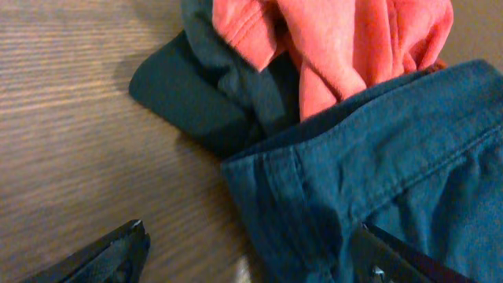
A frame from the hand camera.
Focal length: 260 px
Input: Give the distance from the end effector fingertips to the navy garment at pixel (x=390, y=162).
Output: approximately 6.8 cm
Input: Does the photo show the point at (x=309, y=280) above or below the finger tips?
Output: below
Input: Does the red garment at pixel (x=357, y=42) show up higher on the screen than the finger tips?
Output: yes
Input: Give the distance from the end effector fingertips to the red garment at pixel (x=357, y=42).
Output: approximately 10.7 cm
